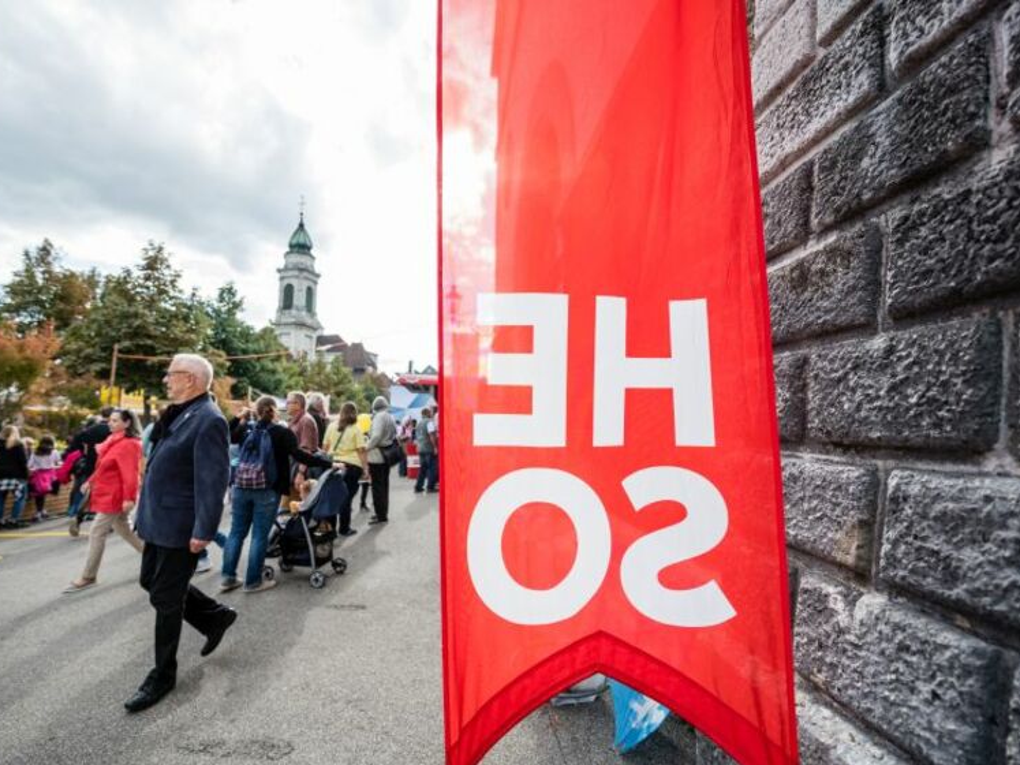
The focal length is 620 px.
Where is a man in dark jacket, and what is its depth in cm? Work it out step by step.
Position in the image: (180, 518)
Edges: (159, 701), (194, 357)
Apparent size = √((194 − 159)² + (701 − 357)²) = 346 px
Real size ≈ 182.1 cm
Distance = focal length × real size ÷ apparent size = 620 × 182.1 ÷ 346 = 326.3 cm
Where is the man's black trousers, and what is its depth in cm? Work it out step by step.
Position in the image: (174, 603)
Edges: (171, 548), (174, 678)
Apparent size = √((174 − 171)² + (678 − 548)²) = 130 px
Real size ≈ 68.1 cm
Distance = focal length × real size ÷ apparent size = 620 × 68.1 ÷ 130 = 324.8 cm
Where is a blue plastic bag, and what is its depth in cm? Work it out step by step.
Position in the image: (634, 716)
Edges: (626, 685), (636, 745)
Apparent size = √((636 − 626)² + (745 − 685)²) = 61 px
Real size ≈ 27.4 cm
Distance = focal length × real size ÷ apparent size = 620 × 27.4 ÷ 61 = 278.5 cm
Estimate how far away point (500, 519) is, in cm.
135.3
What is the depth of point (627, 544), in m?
1.38
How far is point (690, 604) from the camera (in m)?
1.38
